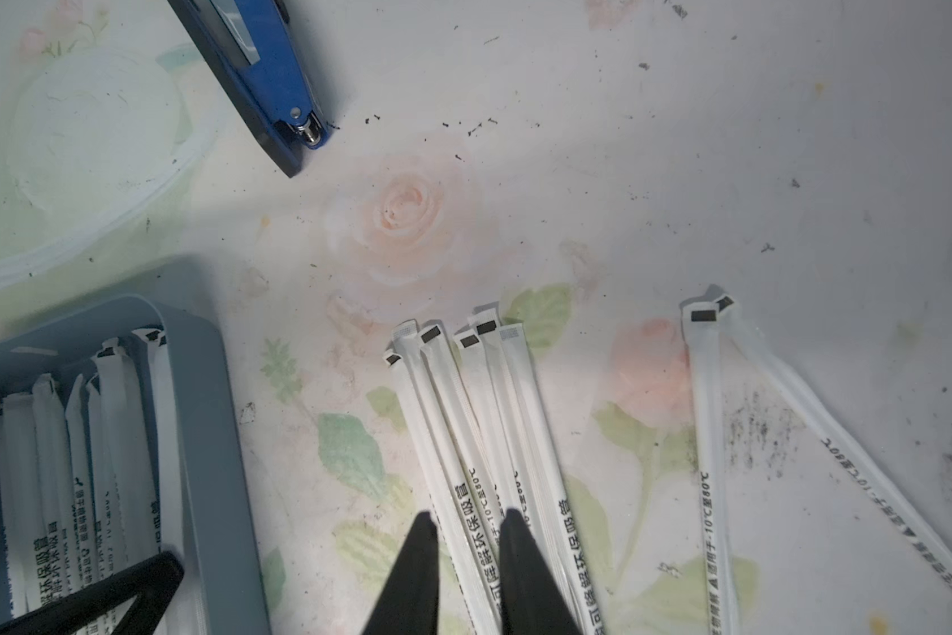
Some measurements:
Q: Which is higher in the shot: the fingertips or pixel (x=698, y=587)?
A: The fingertips are higher in the shot.
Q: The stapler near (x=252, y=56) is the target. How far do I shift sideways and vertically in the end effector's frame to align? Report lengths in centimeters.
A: You'd move 12.0 cm left and 11.0 cm up.
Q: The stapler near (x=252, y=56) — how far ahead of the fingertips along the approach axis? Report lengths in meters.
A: That'd be 0.191 m.
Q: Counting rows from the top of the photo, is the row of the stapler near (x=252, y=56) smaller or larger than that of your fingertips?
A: The row number is smaller for the stapler near (x=252, y=56).
